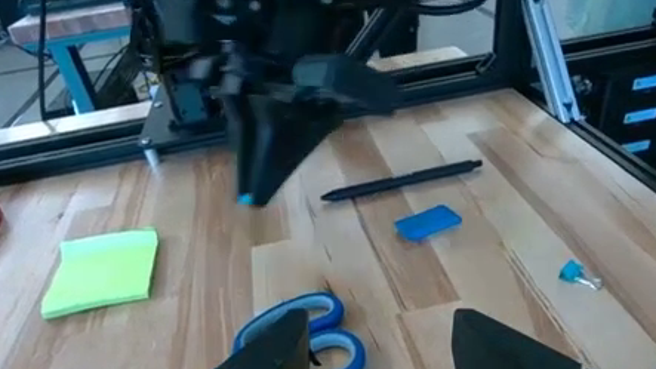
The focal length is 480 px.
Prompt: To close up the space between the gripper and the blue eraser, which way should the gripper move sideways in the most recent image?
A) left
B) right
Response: B) right

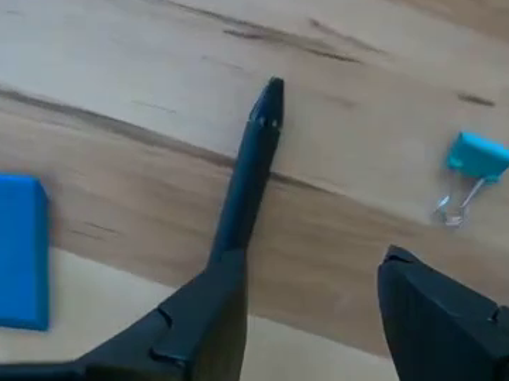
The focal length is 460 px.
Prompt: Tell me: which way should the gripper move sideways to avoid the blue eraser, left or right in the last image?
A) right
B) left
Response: A) right

